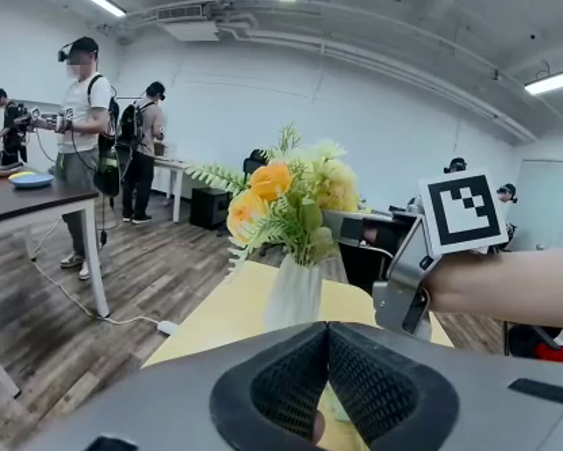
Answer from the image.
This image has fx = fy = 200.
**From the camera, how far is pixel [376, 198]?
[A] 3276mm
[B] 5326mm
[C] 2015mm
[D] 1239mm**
A

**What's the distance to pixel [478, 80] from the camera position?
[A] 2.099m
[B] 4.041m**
A

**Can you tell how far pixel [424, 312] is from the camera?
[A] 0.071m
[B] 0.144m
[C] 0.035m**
B

